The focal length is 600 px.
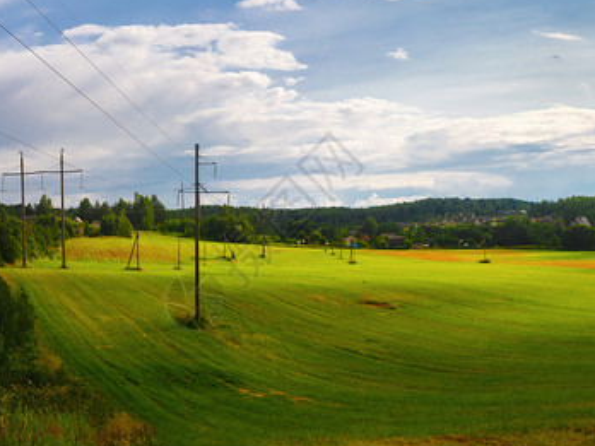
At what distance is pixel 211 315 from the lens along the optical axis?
45.5m

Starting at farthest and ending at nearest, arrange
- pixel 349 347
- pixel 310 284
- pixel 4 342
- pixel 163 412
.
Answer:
pixel 310 284, pixel 349 347, pixel 4 342, pixel 163 412

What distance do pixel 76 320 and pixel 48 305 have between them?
541 cm

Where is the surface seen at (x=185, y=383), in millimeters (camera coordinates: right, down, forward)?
(-5754, 8238, 30203)

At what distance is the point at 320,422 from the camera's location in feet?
75.5

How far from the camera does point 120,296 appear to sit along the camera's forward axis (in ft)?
170

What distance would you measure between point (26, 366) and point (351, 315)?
1141 inches

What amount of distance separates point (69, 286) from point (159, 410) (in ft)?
108

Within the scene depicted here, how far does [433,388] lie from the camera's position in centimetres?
3033

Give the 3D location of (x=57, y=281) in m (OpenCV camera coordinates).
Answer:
(-23.57, 5.71, 57.26)

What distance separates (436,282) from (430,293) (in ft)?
31.5

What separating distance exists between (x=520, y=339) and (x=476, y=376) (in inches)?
498

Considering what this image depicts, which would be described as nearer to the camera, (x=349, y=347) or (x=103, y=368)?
(x=103, y=368)

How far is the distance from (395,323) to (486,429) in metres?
31.4

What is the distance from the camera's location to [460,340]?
4303 cm

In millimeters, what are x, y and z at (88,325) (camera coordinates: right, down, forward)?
(-14602, 7152, 40753)

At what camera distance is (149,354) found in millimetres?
34751

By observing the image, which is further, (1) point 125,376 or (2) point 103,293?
(2) point 103,293

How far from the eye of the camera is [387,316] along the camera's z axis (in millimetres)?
51706

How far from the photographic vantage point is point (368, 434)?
19255 mm

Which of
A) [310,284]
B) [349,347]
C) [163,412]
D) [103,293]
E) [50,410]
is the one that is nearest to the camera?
[50,410]

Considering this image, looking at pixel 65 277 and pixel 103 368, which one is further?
pixel 65 277

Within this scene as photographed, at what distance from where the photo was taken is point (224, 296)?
53.4 m
